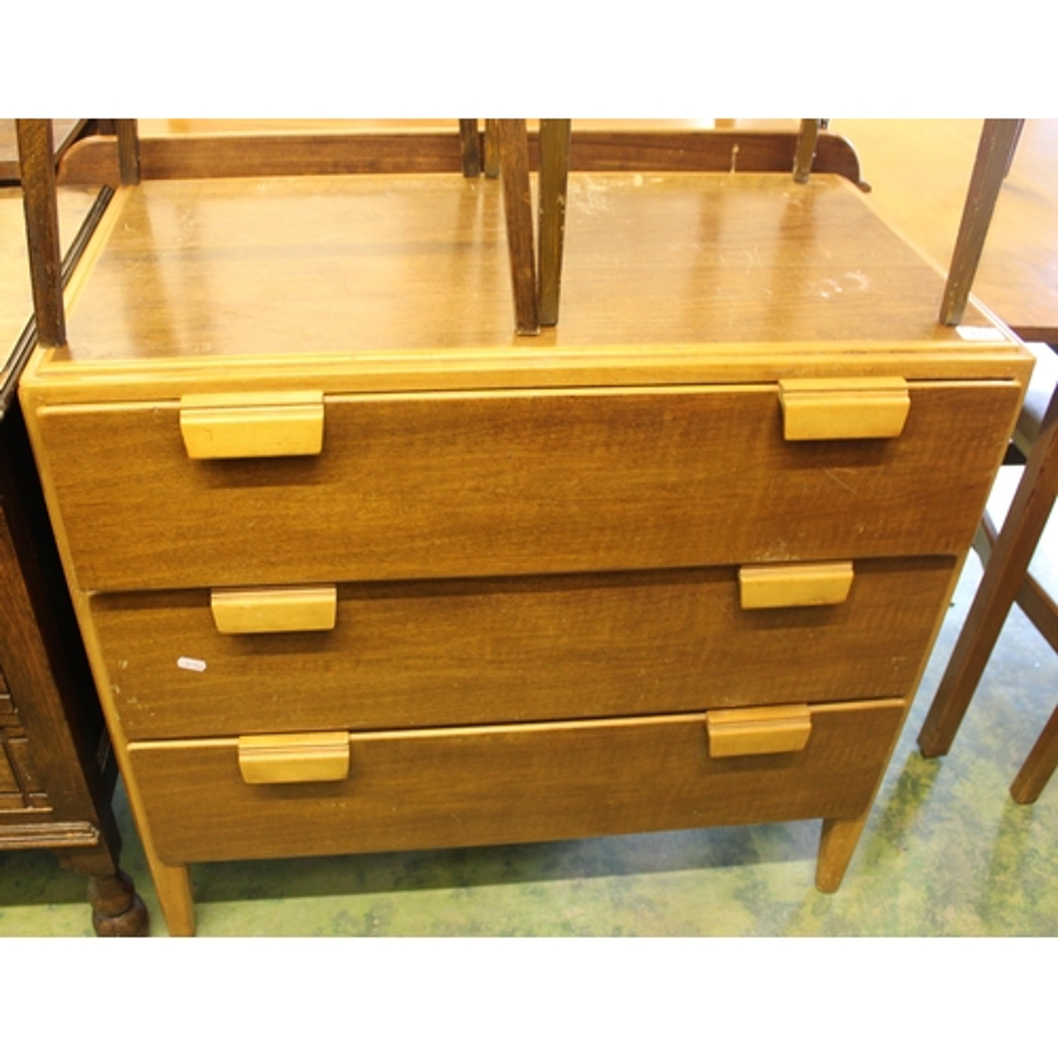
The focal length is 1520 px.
Q: From end to end, how long is the top drawer @ (521, 483)?
A: 2.6 ft.
Q: Can you estimate how far the wooden slat @ (447, 157) is from the top drawer @ (521, 483)?
A: 1.5 ft.
Q: Depth check: which is nearer the camera, the wooden slat @ (447, 157) or the top drawer @ (521, 483)?
A: The top drawer.
Q: Please tell me how long the wooden slat @ (447, 157) is.
A: 2.7 ft.
